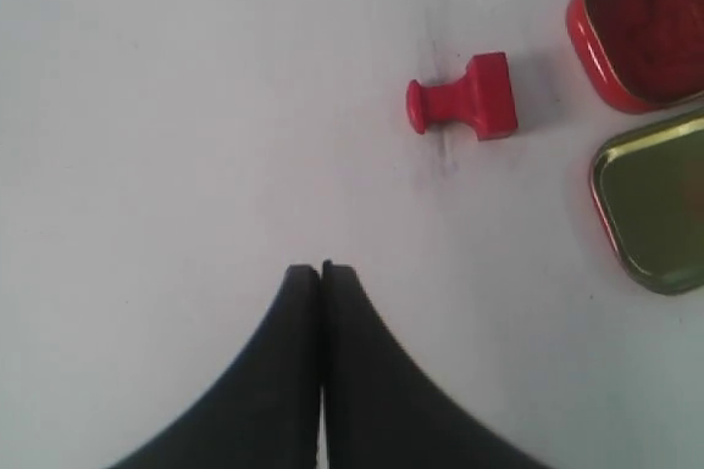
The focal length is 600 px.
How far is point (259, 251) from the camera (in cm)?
30.1
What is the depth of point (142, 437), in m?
0.277
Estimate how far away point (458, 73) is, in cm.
33.0
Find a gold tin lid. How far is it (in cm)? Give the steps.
Position in the image: (648, 169)
Opposite edges: (647, 127), (647, 288)
Size in pixels = 288 - 127 = 161 px
Real size ≈ 8.6 cm
Distance = focal length * real size / size in pixels = 600 * 8.6 / 161 = 32.0 cm
